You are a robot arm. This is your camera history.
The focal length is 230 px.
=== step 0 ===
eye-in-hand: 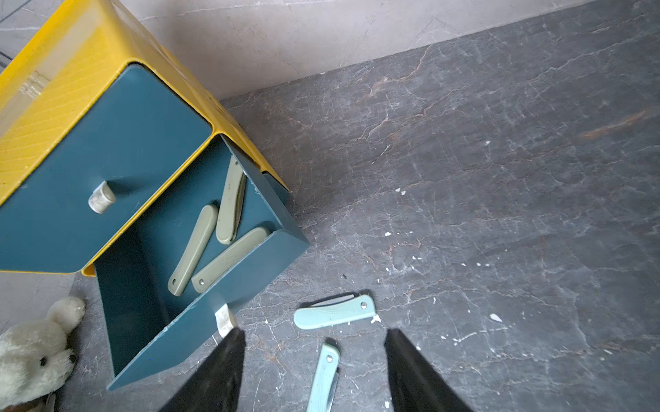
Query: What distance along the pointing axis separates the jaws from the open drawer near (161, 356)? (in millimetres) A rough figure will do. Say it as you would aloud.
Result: Fifty-seven millimetres.
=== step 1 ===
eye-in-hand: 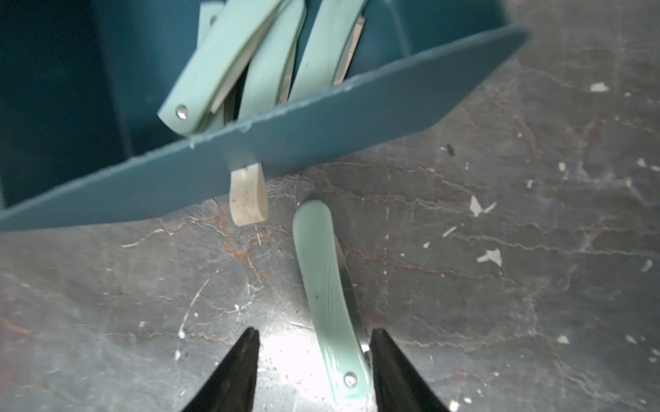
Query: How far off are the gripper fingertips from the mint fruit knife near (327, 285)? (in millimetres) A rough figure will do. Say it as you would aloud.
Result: Thirty millimetres.
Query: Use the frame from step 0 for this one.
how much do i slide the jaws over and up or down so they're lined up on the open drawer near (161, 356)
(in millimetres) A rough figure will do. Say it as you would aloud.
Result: One hundred thirty-two millimetres left; one hundred four millimetres down.
